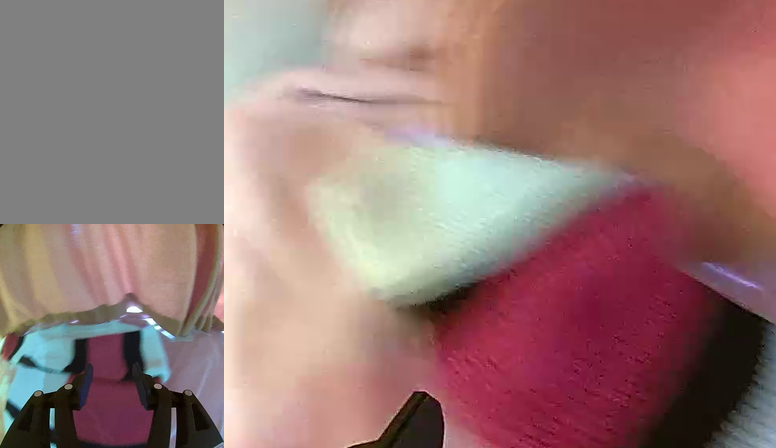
Camera distance of the striped sweater at 581,361, in mm?
198
Of the two, the surface at 436,16 and the surface at 235,338, which is closest to the camera?
surface at 235,338
Report the depth value at the surface at 499,1. Measure in mm.
226
